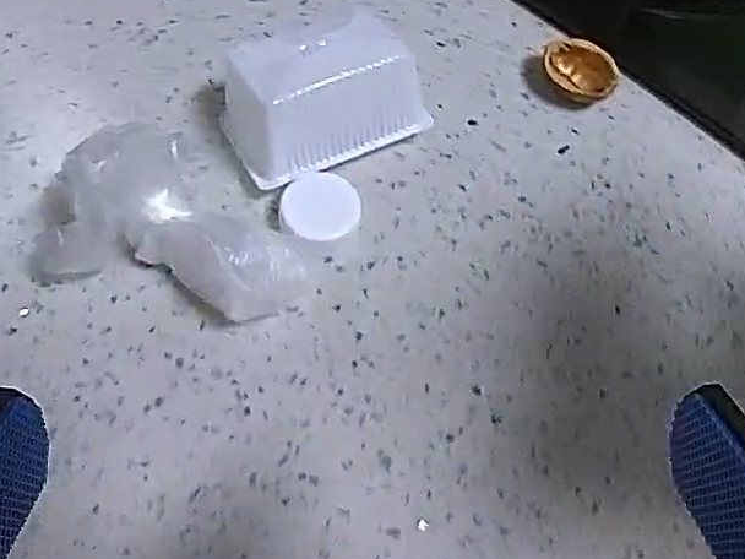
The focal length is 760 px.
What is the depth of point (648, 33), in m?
0.372
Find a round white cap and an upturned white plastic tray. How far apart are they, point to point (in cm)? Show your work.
Round white cap: pixel (319, 209), depth ≈ 29.1 cm
Upturned white plastic tray: pixel (322, 104), depth ≈ 28.7 cm
Offset in the image plane ≈ 4.0 cm
Depth offset = 29.1 − 28.7 = 0.4 cm
Total distance = √(offset in the image plane² + depth offset²) = √(4.0² + 0.4²) = 4.0 cm
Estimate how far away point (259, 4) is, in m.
0.365
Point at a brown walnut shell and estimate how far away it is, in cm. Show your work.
Location: (580, 71)
Edge pixels: (552, 41), (607, 96)
Apparent span = √((607 − 552)² + (96 − 41)²) = 78 px
Real span ≈ 3.7 cm
Depth = focal length × real span / apparent span = 760 × 3.7 / 78 = 36.1 cm
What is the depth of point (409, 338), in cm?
27.8
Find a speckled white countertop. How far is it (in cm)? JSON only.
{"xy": [353, 402], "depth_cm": 26.3}
